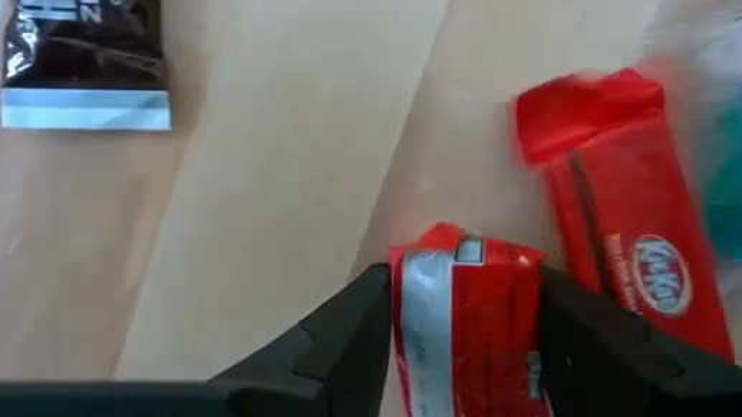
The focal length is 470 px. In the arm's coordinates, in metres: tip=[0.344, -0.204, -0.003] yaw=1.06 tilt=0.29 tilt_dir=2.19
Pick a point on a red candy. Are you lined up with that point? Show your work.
Red candy: at (465, 321)
Going straight down, the gripper lands at: (460, 284)
Offset right in the picture ≈ -0.003 m
Offset up in the picture ≈ -0.003 m
Picture right, in the arm's axes = (cos(yaw), sin(yaw)) = (cos(1.06), sin(1.06)) = (0.489, 0.872)
Picture up, in the arm's axes = (-sin(yaw), cos(yaw)) = (-0.872, 0.489)
Move = offset right × picture right + offset up × picture up = -0.003 × (0.489, 0.872) + (-0.003) × (-0.872, 0.489) = (0.001, -0.004) m
Goal = tip + move = (0.344, -0.204) + (0.001, -0.004) = (0.345, -0.208) m
Length of the move = √(0.001² + (-0.004)²) = 0.004 m
Lined up (within 0.02 m)? 0.004 < 0.02, so yes
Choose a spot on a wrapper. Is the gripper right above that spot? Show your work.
Wrapper: at (428, 298)
Going straight down, the gripper lands at: (460, 284)
Offset right in the picture ≈ -0.010 m
Offset up in the picture ≈ 0.002 m
Picture right, in the arm's axes = (cos(yaw), sin(yaw)) = (cos(1.06), sin(1.06)) = (0.489, 0.872)
Picture up, in the arm's axes = (-sin(yaw), cos(yaw)) = (-0.872, 0.489)
Move = offset right × picture right + offset up × picture up = -0.010 × (0.489, 0.872) + 0.002 × (-0.872, 0.489) = (-0.007, -0.008) m
Goal = tip + move = (0.344, -0.204) + (-0.007, -0.008) = (0.337, -0.212) m
Length of the move = √((-0.007)² + (-0.008)²) = 0.011 m
Lined up (within 0.02 m)? 0.011 < 0.02, so yes
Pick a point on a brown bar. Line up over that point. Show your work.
Brown bar: at (83, 27)
Going straight down, the gripper lands at: (460, 284)
Offset right in the picture ≈ -0.076 m
Offset up in the picture ≈ 0.056 m
Picture right, in the arm's axes = (cos(yaw), sin(yaw)) = (cos(1.06), sin(1.06)) = (0.489, 0.872)
Picture up, in the arm's axes = (-sin(yaw), cos(yaw)) = (-0.872, 0.489)
Move = offset right × picture right + offset up × picture up = -0.076 × (0.489, 0.872) + 0.056 × (-0.872, 0.489) = (-0.086, -0.039) m
Goal = tip + move = (0.344, -0.204) + (-0.086, -0.039) = (0.258, -0.243) m
Length of the move = √((-0.086)² + (-0.039)²) = 0.094 m
Lined up before moving (within 0.02 m)? 0.094 ≥ 0.02, so no
